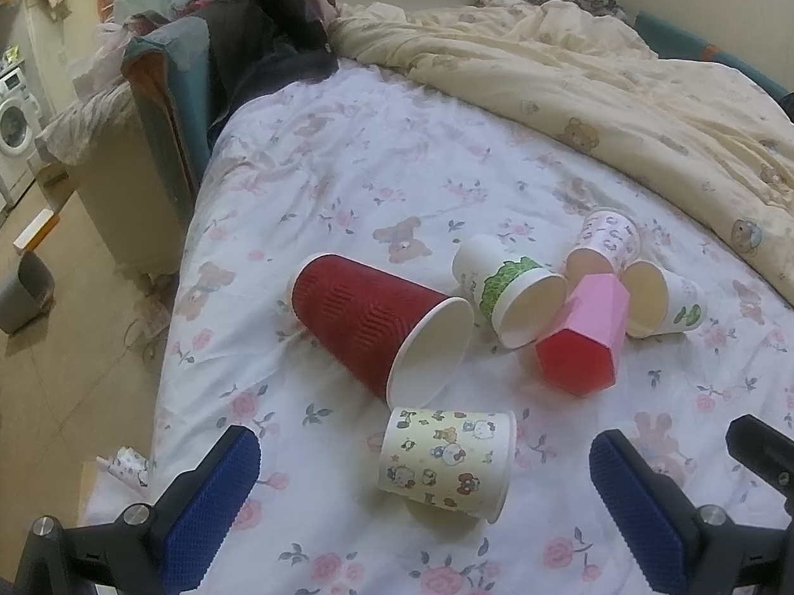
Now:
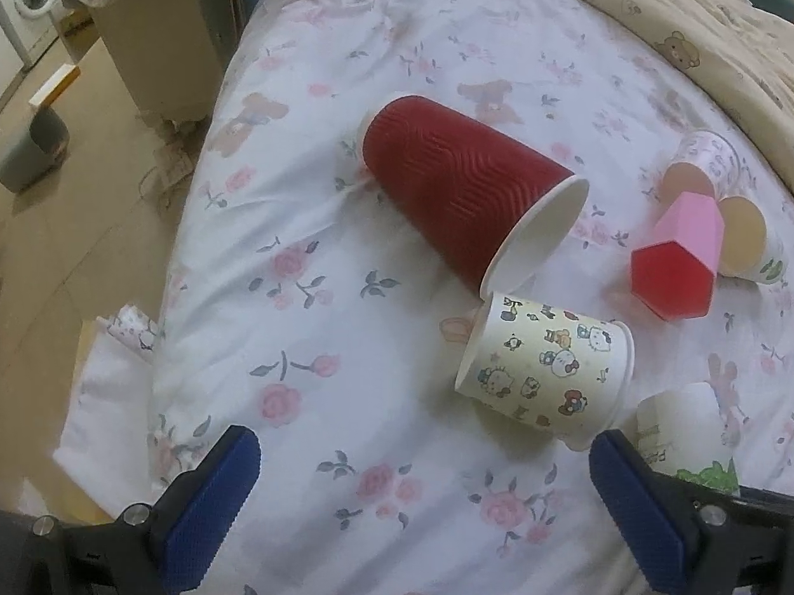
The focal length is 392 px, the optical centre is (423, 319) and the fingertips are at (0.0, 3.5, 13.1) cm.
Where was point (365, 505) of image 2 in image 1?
[321, 585]
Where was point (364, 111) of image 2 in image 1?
[292, 272]
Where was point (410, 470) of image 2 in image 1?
[356, 556]
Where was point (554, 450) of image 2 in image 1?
[482, 527]
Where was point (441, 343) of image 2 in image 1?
[369, 455]
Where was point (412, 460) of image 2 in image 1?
[354, 547]
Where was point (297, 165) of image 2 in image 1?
[245, 324]
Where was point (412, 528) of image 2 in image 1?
out of view
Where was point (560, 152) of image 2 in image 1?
[466, 271]
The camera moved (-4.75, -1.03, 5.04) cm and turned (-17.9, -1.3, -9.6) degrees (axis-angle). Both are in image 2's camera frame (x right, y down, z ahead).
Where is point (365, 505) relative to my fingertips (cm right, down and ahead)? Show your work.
In image 1: (321, 585)
Lens distortion: too large to triangulate
Estimated depth ≈ 17.2 cm
Right of the camera ≈ -2.8 cm
Down from the camera ≈ 8.9 cm
From the fingertips = (right, down, depth) - fingertips = (-2.8, 8.9, 17.2) - (0.0, 3.5, 13.1) = (-2.8, 5.4, 4.1) cm
Would the fingertips close on that exact spot? no
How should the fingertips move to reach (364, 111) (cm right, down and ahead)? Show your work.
In image 1: (292, 272)
Lens distortion: large, but it has little effect on this depth
Without the rotation = (292, 272) rotated by (17.9, 1.3, 9.6) degrees = (311, 116)
Parallax in x = 311 - 364 = -53 px
Pixels from centre = 311 - 423 = -112 px
Depth = (focal length * move right - pixels from centre * move ahead) / parallax = (392 * (-4.75) - (-112) * 5.04) / (-53) = (-1862 - (-564.48)) / (-53) = -1297.52 / (-53) = 24.5 cm
Right of the camera ≈ -4.1 cm
Down from the camera ≈ -14.6 cm
From the fingertips = (right, down, depth) - fingertips = (-4.1, -14.6, 24.5) - (0.0, 3.5, 13.1) = (-4.1, -18.1, 11.4) cm
Would the fingertips close on that exact spot? no
